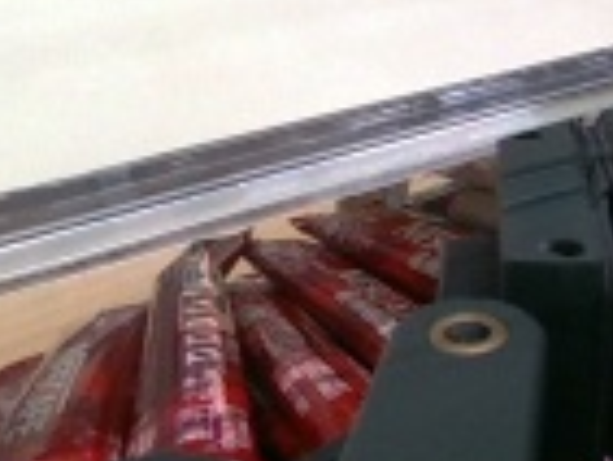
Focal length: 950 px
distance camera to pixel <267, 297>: 22 cm
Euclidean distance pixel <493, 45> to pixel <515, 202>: 9 cm
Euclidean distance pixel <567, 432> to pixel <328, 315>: 11 cm
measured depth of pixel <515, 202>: 9 cm
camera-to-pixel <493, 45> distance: 18 cm
